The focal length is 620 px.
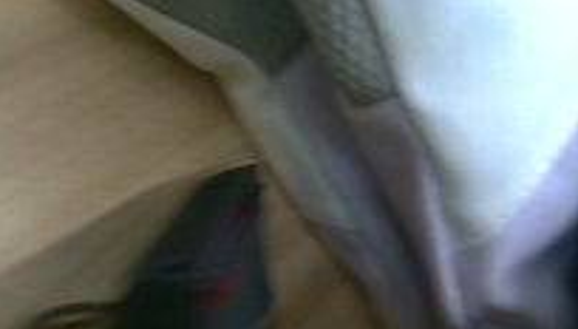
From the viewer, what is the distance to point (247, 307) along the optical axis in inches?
3.14

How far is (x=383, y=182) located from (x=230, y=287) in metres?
0.025

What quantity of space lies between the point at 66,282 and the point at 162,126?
0.032 meters

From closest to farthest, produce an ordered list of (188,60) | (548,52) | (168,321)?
1. (168,321)
2. (548,52)
3. (188,60)

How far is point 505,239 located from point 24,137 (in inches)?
3.07

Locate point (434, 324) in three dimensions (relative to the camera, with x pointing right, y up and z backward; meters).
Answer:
(0.022, -0.024, -0.088)

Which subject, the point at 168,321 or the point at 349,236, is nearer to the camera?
the point at 168,321

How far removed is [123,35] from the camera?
0.395ft

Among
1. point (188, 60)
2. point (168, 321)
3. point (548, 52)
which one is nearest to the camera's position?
point (168, 321)

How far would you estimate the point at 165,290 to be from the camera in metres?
0.069

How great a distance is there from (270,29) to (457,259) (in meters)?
0.042

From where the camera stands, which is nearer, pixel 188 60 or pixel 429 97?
pixel 429 97

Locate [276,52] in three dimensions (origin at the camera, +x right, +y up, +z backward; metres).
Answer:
(-0.001, 0.016, -0.089)

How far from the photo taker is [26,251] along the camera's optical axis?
0.100 metres

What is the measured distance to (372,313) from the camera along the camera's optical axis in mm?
114

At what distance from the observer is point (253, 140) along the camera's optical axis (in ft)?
0.388

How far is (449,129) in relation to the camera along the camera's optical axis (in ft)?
0.247

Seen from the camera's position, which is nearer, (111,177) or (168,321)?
(168,321)

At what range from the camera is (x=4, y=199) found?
0.334ft

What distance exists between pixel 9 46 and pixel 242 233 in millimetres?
59

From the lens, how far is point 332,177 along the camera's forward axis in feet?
0.295

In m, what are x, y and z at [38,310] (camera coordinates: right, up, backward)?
(-0.037, -0.022, -0.097)
